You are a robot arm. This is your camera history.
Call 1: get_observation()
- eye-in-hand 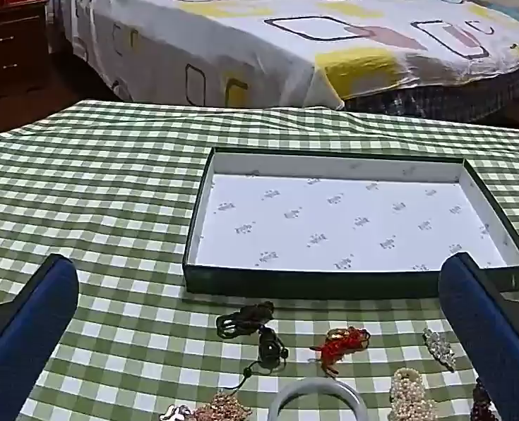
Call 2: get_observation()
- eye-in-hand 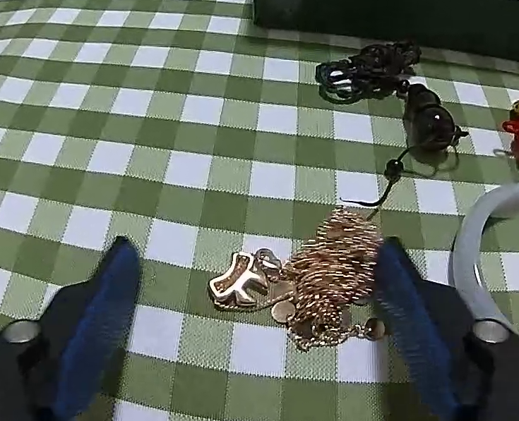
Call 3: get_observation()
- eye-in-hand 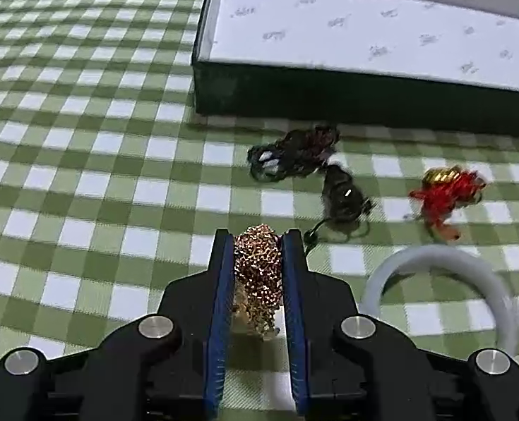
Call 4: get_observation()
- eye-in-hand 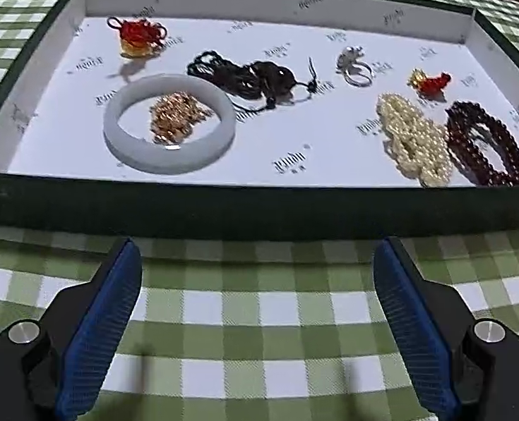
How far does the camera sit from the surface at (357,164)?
It's roughly 0.222 m from the lens.
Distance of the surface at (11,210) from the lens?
Depth: 0.161 m.
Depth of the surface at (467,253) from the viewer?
It's 0.192 m away.
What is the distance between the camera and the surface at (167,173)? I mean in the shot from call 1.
It's about 0.537 m away.
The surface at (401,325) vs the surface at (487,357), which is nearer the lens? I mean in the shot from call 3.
The surface at (487,357), it seems.
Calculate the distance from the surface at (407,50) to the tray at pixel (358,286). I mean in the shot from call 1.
About 0.693 m.
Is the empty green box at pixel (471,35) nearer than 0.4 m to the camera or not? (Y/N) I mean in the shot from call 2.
Y
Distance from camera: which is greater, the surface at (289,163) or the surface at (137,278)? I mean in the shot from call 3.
the surface at (289,163)
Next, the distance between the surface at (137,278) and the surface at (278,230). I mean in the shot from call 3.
It comes to 0.062 m.
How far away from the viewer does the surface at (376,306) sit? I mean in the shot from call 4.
About 0.171 m from the camera.
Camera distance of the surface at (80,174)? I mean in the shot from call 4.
It's about 0.194 m away.
